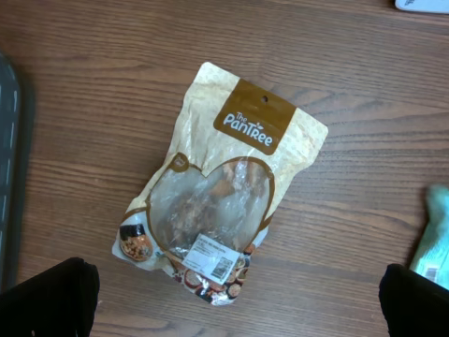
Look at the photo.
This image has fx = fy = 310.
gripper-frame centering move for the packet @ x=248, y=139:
13mm right, then 36mm down
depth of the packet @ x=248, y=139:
307mm
